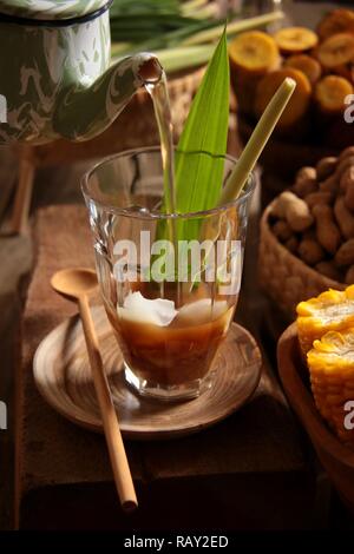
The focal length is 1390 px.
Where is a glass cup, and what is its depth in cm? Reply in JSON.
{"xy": [163, 272], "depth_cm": 63.1}
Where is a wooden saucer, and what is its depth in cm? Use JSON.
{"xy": [132, 407], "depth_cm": 64.7}
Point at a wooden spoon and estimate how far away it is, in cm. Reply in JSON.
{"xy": [107, 411], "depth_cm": 62.2}
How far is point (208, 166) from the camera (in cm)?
66.1
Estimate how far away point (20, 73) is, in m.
0.60
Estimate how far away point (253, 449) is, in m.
0.63
